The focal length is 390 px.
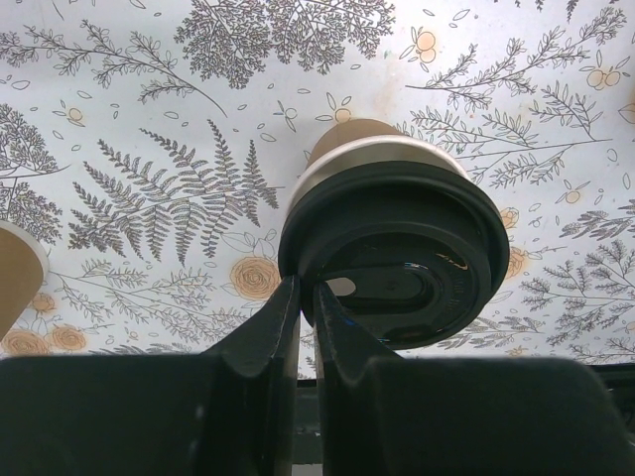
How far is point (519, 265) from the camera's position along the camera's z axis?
0.961 feet

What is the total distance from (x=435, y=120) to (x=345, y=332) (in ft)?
0.619

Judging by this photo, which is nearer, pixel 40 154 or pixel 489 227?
pixel 489 227

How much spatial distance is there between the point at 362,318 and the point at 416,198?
55 millimetres

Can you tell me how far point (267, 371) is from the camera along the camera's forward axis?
6.5 cm

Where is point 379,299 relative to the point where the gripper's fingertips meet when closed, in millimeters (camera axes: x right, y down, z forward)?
(29, 5, 5)

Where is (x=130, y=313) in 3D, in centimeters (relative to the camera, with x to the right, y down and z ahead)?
(-14.5, 5.8, 31.3)

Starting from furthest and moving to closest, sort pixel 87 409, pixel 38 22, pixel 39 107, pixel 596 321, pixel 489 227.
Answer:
pixel 596 321 → pixel 39 107 → pixel 38 22 → pixel 489 227 → pixel 87 409

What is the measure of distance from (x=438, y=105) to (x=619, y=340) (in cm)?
27.3

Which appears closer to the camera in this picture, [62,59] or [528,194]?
[62,59]

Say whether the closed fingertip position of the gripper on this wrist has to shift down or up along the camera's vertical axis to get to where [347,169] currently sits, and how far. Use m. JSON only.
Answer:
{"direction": "up", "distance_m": 0.043}

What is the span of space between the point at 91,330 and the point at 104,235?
9.7 centimetres

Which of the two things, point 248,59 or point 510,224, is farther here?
point 510,224

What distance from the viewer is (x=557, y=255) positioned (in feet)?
0.946

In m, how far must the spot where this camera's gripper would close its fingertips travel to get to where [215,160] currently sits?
0.136

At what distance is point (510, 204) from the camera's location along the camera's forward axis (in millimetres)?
268

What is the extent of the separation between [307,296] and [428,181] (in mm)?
60

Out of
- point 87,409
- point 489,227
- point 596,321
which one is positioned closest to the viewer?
point 87,409

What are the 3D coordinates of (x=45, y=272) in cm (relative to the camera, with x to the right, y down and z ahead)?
(-20.1, 2.3, 29.3)

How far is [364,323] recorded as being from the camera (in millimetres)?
160

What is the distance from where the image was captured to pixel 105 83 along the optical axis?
0.227 m

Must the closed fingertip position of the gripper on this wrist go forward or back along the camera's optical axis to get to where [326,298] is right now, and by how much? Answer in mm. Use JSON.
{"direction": "back", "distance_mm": 30}

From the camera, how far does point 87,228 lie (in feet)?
0.899

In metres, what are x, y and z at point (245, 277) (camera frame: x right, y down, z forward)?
(-0.049, 0.027, 0.296)

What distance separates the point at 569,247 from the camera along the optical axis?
28.5 centimetres

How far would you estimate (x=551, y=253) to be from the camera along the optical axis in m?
0.288

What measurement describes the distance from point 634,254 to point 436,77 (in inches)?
8.24
